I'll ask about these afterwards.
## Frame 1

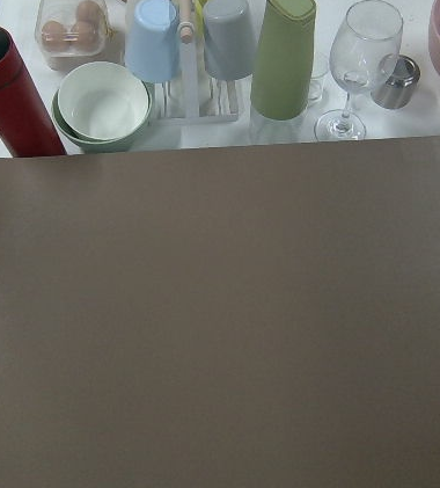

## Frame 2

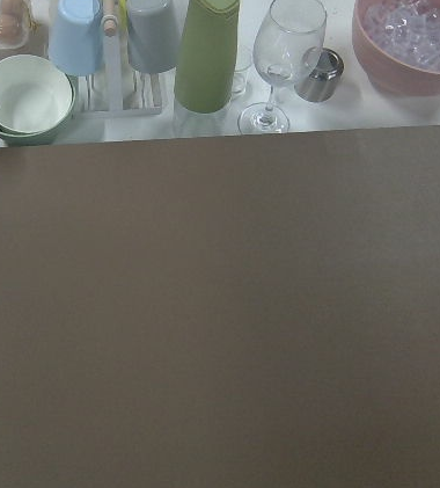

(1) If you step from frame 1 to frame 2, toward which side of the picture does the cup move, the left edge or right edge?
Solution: left edge
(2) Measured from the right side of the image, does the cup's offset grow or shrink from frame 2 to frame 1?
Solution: shrink
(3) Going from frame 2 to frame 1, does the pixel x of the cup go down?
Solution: no
